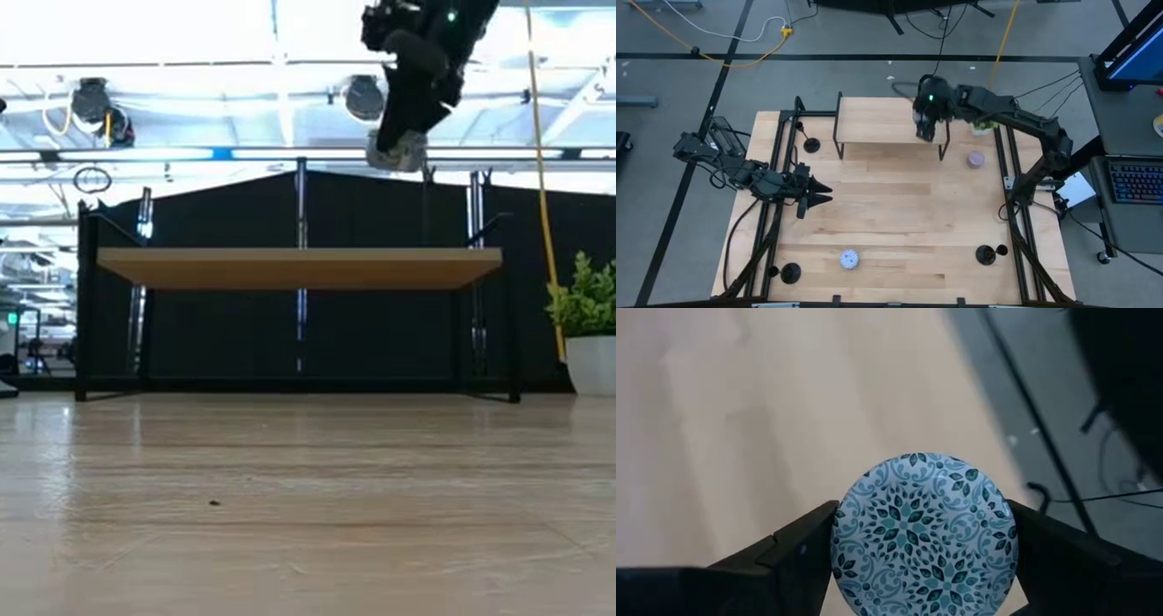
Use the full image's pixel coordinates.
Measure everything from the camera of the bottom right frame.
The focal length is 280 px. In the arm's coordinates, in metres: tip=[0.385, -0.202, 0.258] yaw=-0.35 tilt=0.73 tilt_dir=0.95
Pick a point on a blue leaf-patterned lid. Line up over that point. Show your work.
Blue leaf-patterned lid: at (924, 535)
Where the gripper would land: (918, 511)
Error right in the picture ~ -0.007 m, after correcting for the viewing angle (in raw pixels, the point is right of the landing spot)
Error up in the picture ~ -0.011 m
Picture right, in the arm's axes = (cos(yaw), sin(yaw)) = (cos(-0.35), sin(-0.35)) = (0.939, -0.343)
Picture up, in the arm's axes = (-sin(yaw), cos(yaw)) = (0.343, 0.939)
Move = error right * picture right + error up * picture up = -0.007 * (0.939, -0.343) + (-0.011) * (0.343, 0.939) = (-0.010, -0.008) m
Target = tip + move = (0.385, -0.202) + (-0.010, -0.008) = (0.375, -0.210) m
Length of the move = sqrt((-0.010)**2 + (-0.008)**2) = 0.013 m
Lined up before moving (within 0.02 m)? 0.013 < 0.02, so yes
